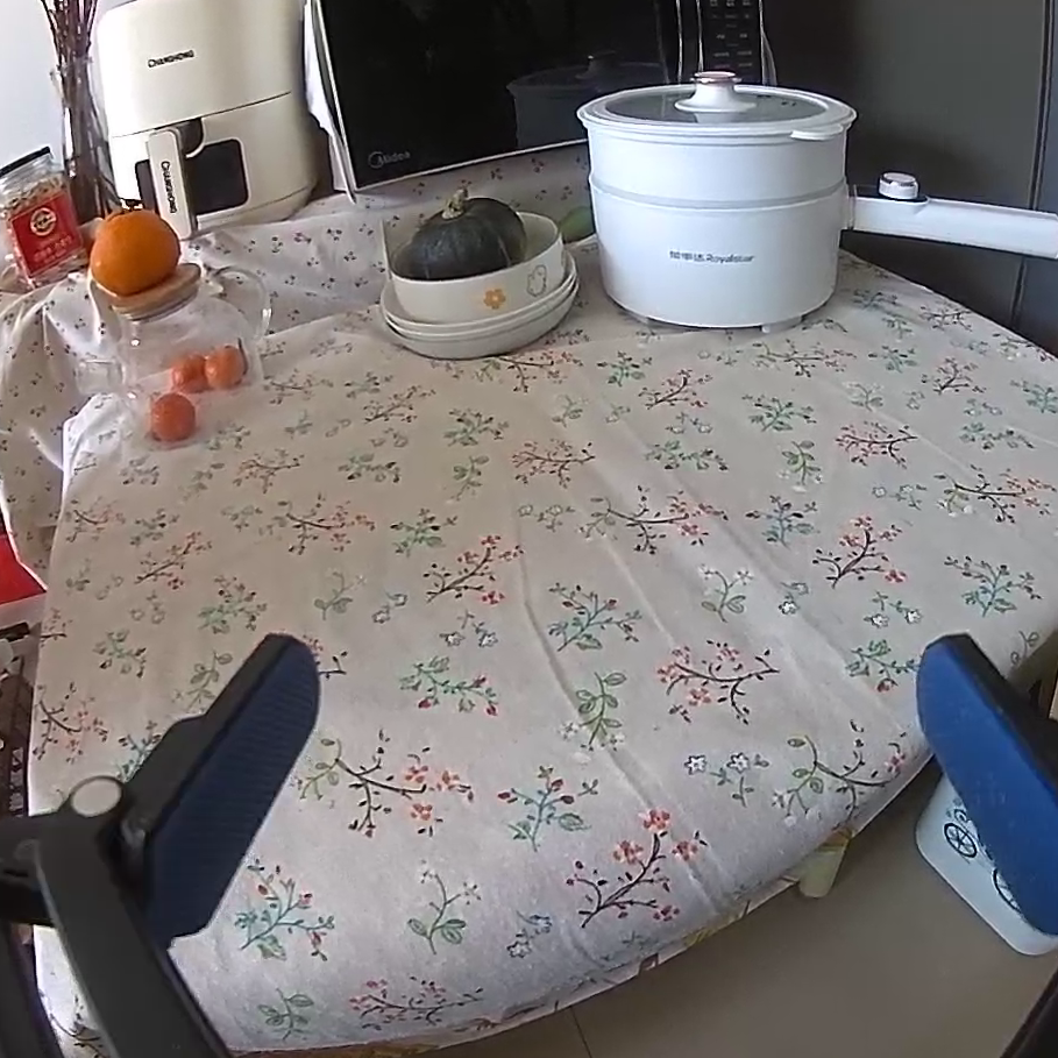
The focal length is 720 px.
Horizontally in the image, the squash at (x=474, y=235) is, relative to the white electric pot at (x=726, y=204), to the left.
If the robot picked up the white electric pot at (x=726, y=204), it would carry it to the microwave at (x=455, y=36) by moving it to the left in the frame.
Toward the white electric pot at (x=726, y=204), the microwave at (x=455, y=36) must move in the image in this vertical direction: down.
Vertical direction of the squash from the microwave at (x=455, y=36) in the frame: down
